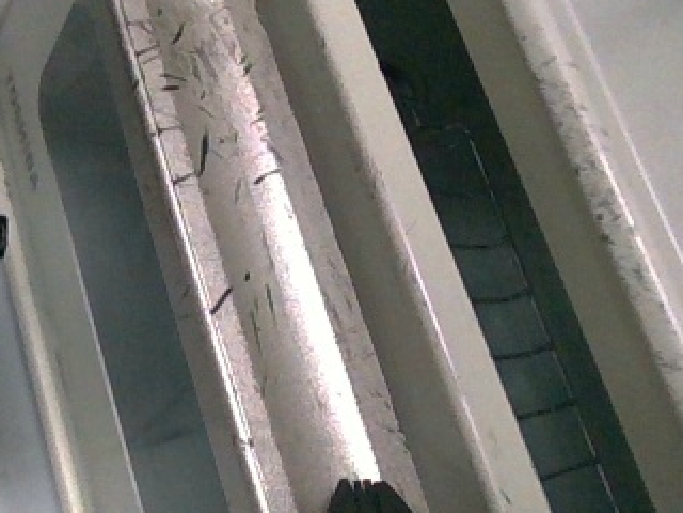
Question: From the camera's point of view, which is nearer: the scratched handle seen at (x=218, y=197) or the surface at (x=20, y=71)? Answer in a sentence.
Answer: Between the scratched handle seen at (x=218, y=197) and the surface at (x=20, y=71), the lens is nearest to the scratched handle seen at (x=218, y=197).

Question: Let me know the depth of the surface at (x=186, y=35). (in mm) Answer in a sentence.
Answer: The camera is separated from the surface at (x=186, y=35) by 109 millimetres.

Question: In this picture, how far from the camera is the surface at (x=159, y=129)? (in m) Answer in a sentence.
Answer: The camera is separated from the surface at (x=159, y=129) by 0.104 metres.

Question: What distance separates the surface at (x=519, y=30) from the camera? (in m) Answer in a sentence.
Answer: The camera is separated from the surface at (x=519, y=30) by 0.141 metres.

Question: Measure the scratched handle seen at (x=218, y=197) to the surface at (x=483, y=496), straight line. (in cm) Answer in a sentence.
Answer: The scratched handle seen at (x=218, y=197) and the surface at (x=483, y=496) sit about 4.8 centimetres from each other.

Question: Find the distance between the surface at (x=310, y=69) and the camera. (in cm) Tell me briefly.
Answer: The surface at (x=310, y=69) is at a depth of 11.6 centimetres.

